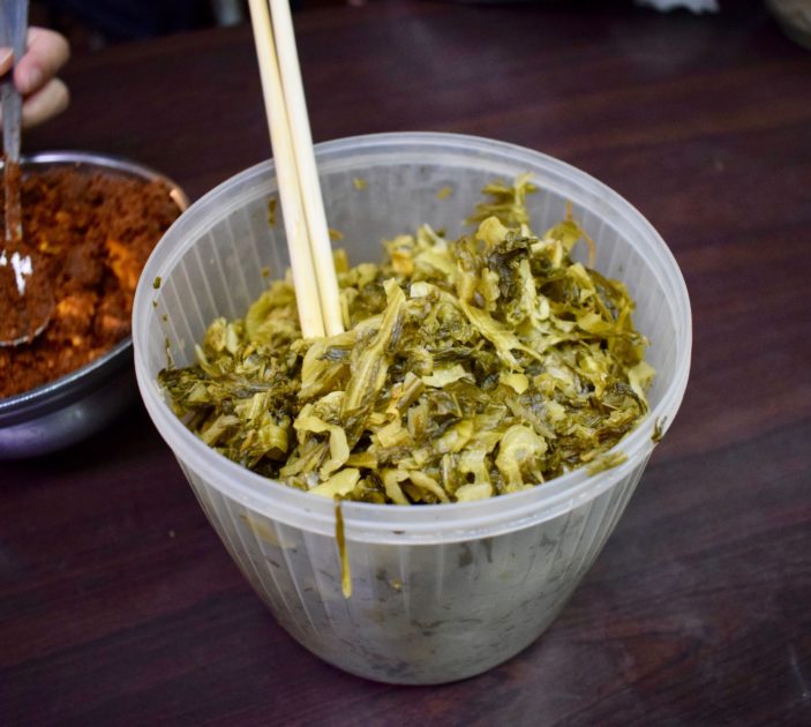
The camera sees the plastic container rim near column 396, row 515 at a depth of 33.6 cm.
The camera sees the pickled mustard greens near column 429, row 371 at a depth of 39.0 cm.
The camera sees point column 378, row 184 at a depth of 48.3 cm.
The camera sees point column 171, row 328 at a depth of 42.6 cm.
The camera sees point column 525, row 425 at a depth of 38.6 cm.
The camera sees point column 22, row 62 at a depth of 51.3 cm.
